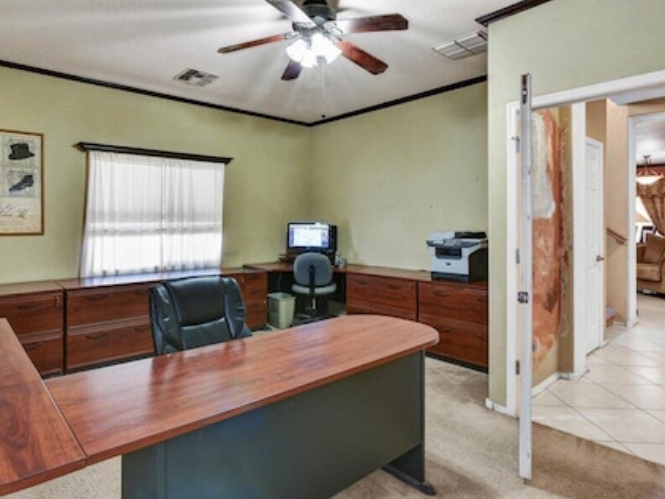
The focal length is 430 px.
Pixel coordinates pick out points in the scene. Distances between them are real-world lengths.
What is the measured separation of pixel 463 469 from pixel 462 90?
11.7ft

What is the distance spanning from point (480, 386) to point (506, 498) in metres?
1.49

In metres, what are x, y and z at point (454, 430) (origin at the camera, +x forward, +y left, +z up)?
(2.96, -0.76, -1.17)

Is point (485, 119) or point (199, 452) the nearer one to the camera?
point (199, 452)

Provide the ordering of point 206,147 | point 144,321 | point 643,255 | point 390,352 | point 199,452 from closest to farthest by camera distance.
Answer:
point 199,452
point 390,352
point 144,321
point 206,147
point 643,255

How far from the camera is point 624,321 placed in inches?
230

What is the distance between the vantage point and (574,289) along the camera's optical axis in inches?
158

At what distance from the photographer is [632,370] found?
4.23 meters

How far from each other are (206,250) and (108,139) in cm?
162

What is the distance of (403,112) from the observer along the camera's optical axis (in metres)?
5.10

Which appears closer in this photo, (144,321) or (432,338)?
(432,338)

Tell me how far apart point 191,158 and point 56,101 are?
146 cm

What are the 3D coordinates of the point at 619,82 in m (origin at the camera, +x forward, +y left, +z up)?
(2.67, -1.61, 0.96)

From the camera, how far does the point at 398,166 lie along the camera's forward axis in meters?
5.20

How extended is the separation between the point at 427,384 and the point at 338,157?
3235mm

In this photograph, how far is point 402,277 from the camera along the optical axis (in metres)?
4.52

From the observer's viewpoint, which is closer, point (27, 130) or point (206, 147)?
point (27, 130)

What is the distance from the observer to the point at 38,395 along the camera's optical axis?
135cm

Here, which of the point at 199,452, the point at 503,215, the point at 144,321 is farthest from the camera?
the point at 144,321

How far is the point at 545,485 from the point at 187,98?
4.60 metres

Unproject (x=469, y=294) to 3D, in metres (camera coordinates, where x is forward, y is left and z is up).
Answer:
(3.96, -1.17, -0.39)

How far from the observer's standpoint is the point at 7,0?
2.44 meters

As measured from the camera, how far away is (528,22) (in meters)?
2.98
